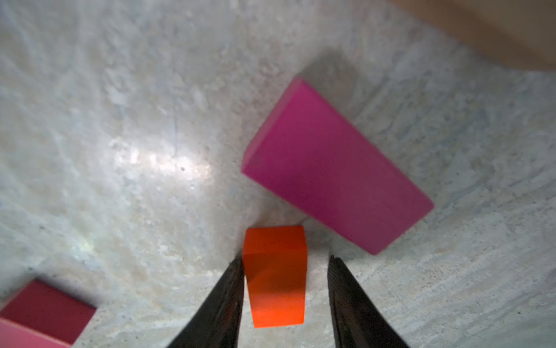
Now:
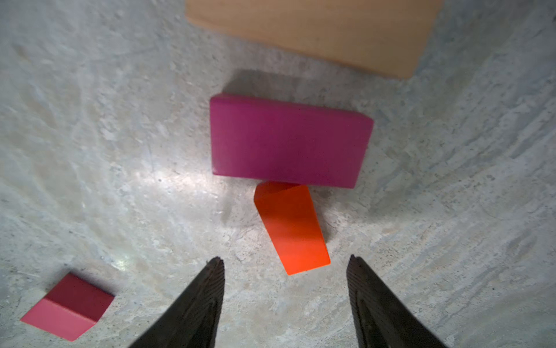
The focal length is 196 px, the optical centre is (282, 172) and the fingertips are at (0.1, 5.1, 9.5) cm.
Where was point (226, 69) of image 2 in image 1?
[310, 21]
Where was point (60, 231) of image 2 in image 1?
[27, 226]
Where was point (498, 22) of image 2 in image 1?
out of view
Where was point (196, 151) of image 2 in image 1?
[241, 135]
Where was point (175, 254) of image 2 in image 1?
[186, 263]
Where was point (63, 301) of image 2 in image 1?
[28, 319]
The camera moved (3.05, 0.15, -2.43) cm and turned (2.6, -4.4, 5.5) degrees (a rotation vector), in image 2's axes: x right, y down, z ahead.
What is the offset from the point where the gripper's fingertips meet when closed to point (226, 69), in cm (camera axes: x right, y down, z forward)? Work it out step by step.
In image 1: (310, 21)
Lens distortion: small
With the camera's turn undone = (310, 21) rotated by (-2.6, 4.4, -5.5) degrees = (310, 31)
Parallax in x = 310 - 226 = 84 px
Pixels from centre = 310 - 282 = 28 px
Depth = (focal length × move right - pixels from centre × move ahead) / parallax = (196 × 3.05 - 28 × (-2.43)) / 84 = (597.8 - (-68.04)) / 84 = 665.84 / 84 = 7.9 cm
Right of the camera ≈ -2.3 cm
Down from the camera ≈ -3.9 cm
Offset = (right, down, depth) - fingertips = (-2.3, -3.9, 7.9) - (0.1, 5.1, 9.5) = (-2.4, -9.0, -1.6) cm
If I closed now, would that point be between the fingertips? no
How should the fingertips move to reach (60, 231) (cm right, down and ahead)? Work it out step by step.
In image 1: (27, 226)
Lens distortion: small
With the camera's turn undone = (27, 226) rotated by (-2.6, 4.4, -5.5) degrees = (67, 252)
Parallax in y = 252 - 231 = 21 px
Pixels from centre = 252 - 172 = 80 px
Depth = (focal length × move down - pixels from centre × move ahead) / parallax = (196 × 0.15 - 80 × (-2.43)) / 21 = (29.4 - (-194.4)) / 21 = 223.8 / 21 = 10.7 cm
Right of the camera ≈ -12.1 cm
Down from the camera ≈ 3.0 cm
Offset = (right, down, depth) - fingertips = (-12.1, 3.0, 10.7) - (0.1, 5.1, 9.5) = (-12.2, -2.1, 1.2) cm
If I closed now, would that point be between the fingertips? no
